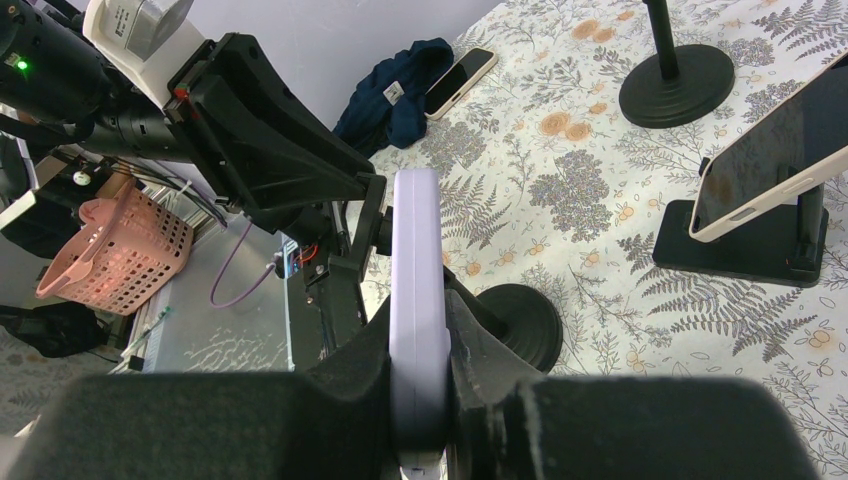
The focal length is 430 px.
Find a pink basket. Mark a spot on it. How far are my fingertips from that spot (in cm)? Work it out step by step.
Where the fingertips would meet: pixel (425, 298), depth ≈ 14.9 cm
Pink basket: pixel (125, 254), depth ≈ 88.3 cm
Ahead = object depth - fingertip depth = 88.3 - 14.9 = 73.4 cm
Right of the fingertips ≈ -62.3 cm
Down from the fingertips ≈ 0.1 cm
Total distance = √(ahead² + right² + down²) = √(73.4² + (-62.3)² + 0.1²) = 96.3 cm
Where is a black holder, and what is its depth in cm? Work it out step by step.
Location: (675, 87)
Edges: (644, 61), (732, 83)
Apparent size = √((732 - 644)² + (83 - 61)²) = 91 px
Real size ≈ 10.0 cm
Distance from the camera = focal length × real size / apparent size = 430 × 10.0 / 91 = 47.3 cm
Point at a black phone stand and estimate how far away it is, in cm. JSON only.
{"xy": [769, 250], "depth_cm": 34.0}
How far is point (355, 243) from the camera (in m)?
0.29
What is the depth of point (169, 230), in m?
0.97
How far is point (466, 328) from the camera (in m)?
0.10
